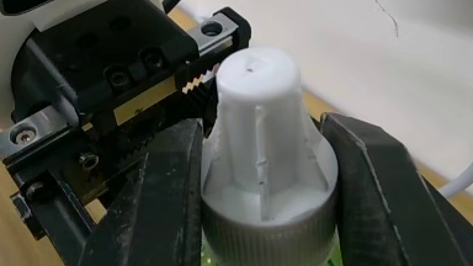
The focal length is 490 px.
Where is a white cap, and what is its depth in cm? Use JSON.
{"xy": [269, 165], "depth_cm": 8.0}
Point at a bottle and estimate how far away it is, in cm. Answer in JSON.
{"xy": [266, 208], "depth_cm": 8.1}
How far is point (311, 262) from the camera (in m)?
0.087
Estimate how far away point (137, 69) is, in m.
0.127
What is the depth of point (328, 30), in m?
0.372
